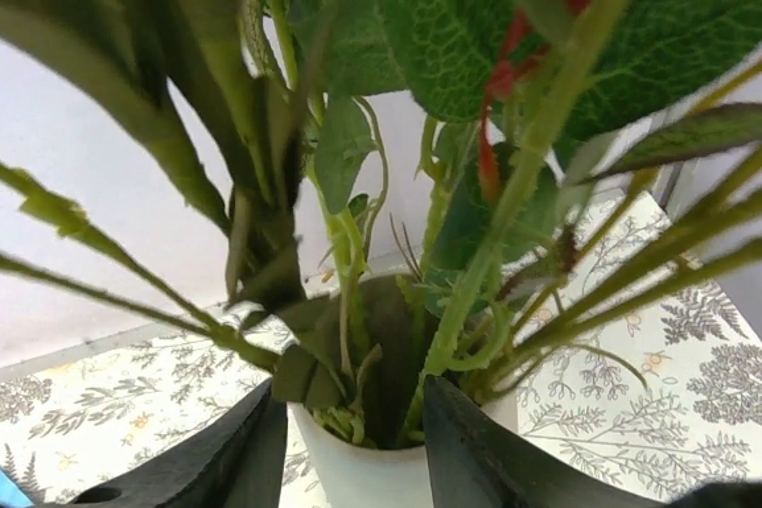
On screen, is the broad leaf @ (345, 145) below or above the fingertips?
above

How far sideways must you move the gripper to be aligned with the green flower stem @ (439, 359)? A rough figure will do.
2 centimetres to the right

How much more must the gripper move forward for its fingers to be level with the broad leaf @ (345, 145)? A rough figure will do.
roughly 5 centimetres

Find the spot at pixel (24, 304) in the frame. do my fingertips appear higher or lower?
lower

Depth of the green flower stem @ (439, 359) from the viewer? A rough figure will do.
roughly 15 centimetres

